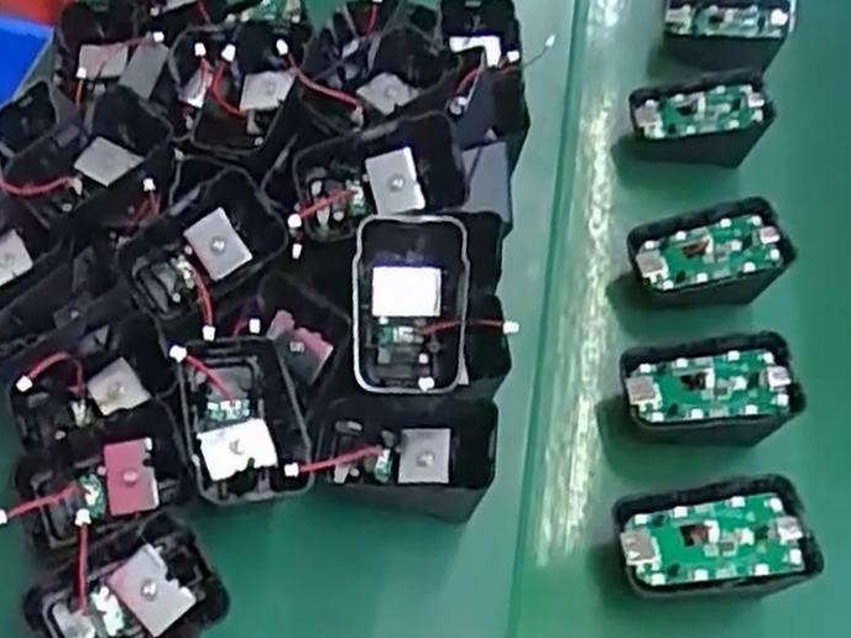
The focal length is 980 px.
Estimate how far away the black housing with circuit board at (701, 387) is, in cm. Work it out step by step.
Endpoints: (624, 406), (798, 381)
Physical size ≈ 7.7 cm
Size in the image = sqrt((798 - 624)^2 + (406 - 381)^2) = 176 px
Depth = focal length * physical size / size in the image = 980 * 7.7 / 176 = 42.9 cm
